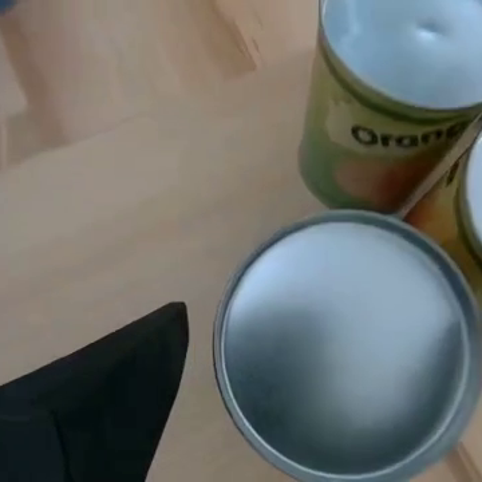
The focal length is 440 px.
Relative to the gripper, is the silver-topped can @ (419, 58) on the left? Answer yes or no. No
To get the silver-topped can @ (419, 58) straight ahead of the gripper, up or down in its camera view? Up
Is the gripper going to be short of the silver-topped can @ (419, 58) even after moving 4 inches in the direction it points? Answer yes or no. No
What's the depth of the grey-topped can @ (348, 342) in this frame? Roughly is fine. 4 inches
